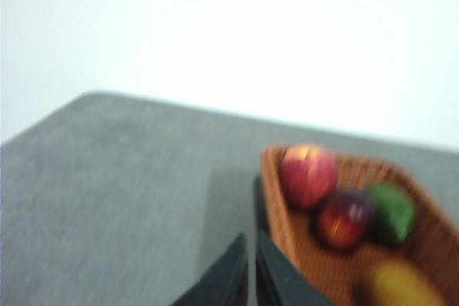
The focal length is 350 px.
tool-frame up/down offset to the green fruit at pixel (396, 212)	Down 11.2 centimetres
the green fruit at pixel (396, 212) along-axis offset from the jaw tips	22.2 centimetres
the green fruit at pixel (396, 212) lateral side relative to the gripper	Right
